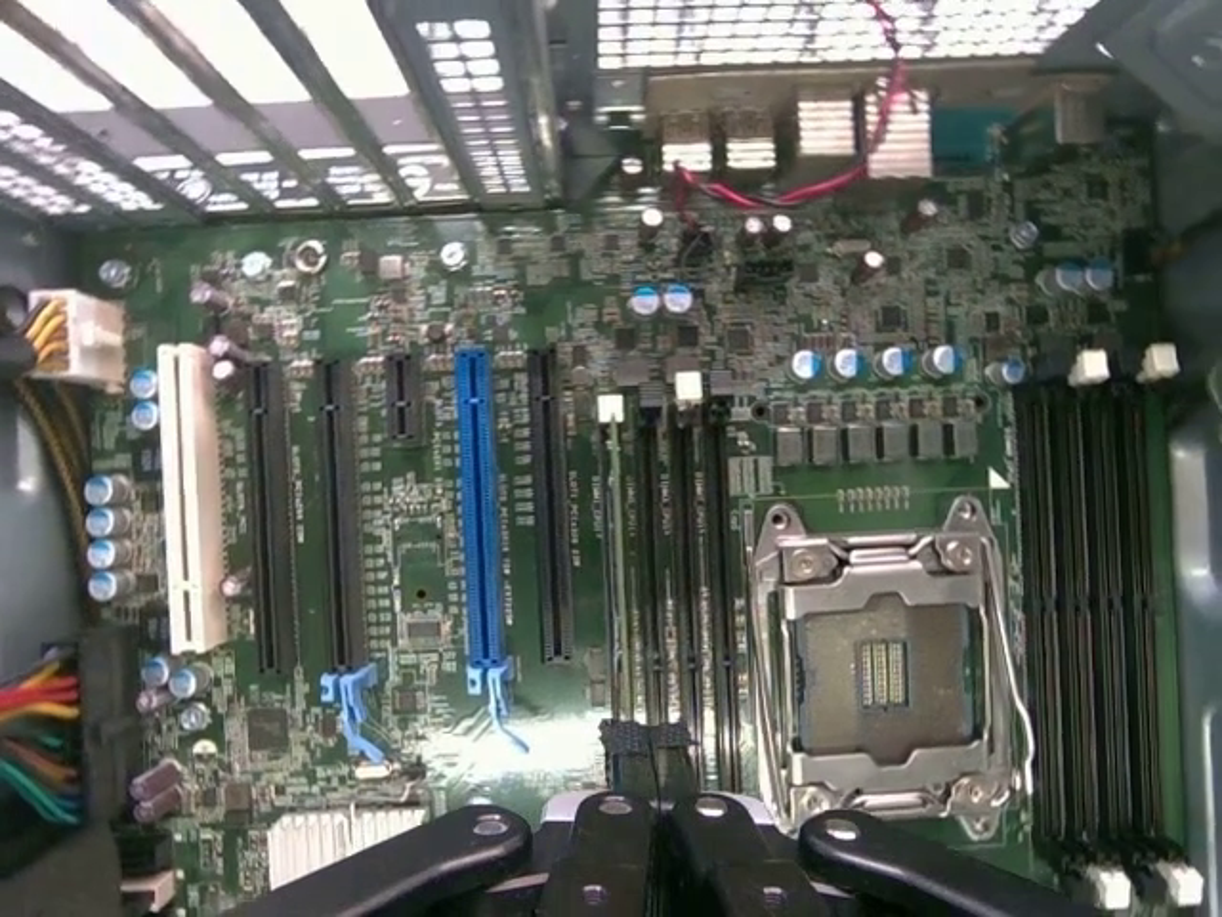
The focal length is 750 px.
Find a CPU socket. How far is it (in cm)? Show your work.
Pixel: (884, 673)
Edge pixels: (753, 676), (1014, 665)
Size in pixels = √((1014 - 753)² + (676 - 665)²) = 261 px
Physical size ≈ 7.6 cm
Depth = focal length · physical size / size in pixels = 750 · 7.6 / 261 = 21.8 cm
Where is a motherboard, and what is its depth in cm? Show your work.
Pixel: (541, 482)
Edge pixels: (122, 545), (1164, 496)
Size in pixels = √((1164 - 122)² + (545 - 496)²) = 1043 px
Physical size ≈ 31.2 cm
Depth = focal length · physical size / size in pixels = 750 · 31.2 / 1043 = 22.4 cm
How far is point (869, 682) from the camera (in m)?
0.222
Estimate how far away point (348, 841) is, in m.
0.213
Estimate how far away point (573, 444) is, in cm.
22.3
